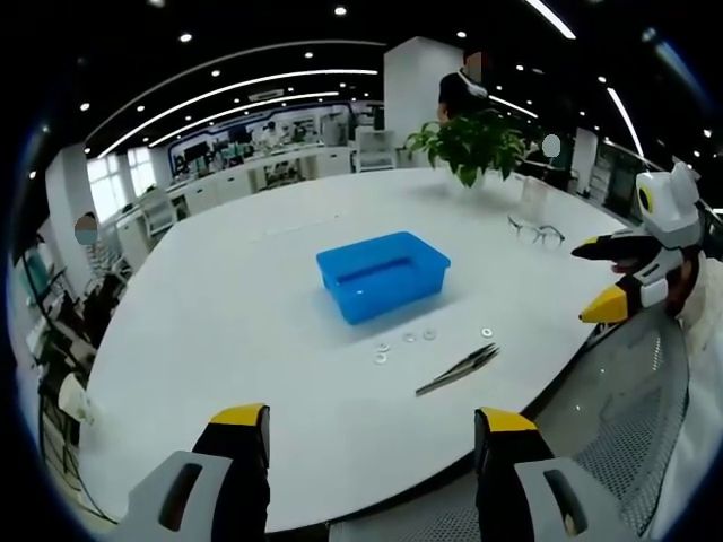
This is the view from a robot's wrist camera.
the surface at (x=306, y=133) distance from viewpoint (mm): 4333
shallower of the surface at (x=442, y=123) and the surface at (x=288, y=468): surface at (x=288, y=468)
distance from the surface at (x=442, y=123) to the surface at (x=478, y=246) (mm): 495
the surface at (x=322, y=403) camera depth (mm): 224
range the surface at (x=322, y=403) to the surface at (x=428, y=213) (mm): 543
